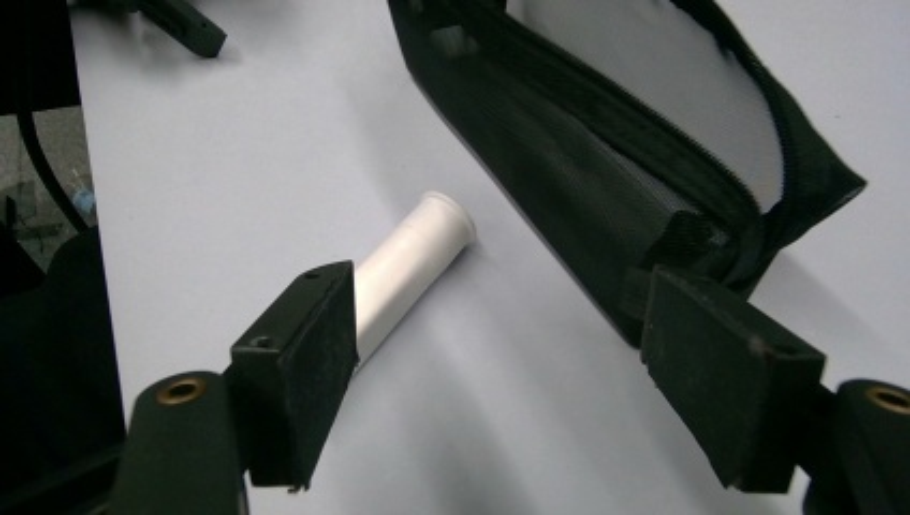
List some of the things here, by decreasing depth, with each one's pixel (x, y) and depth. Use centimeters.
- black plastic part: [61, 404]; 25.9 cm
- white cylindrical tube: [395, 273]; 16.3 cm
- black mesh zipper pouch: [634, 136]; 12.0 cm
- black plastic part: [743, 385]; 8.7 cm
- black plastic part: [288, 376]; 8.4 cm
- black plastic part: [181, 451]; 6.7 cm

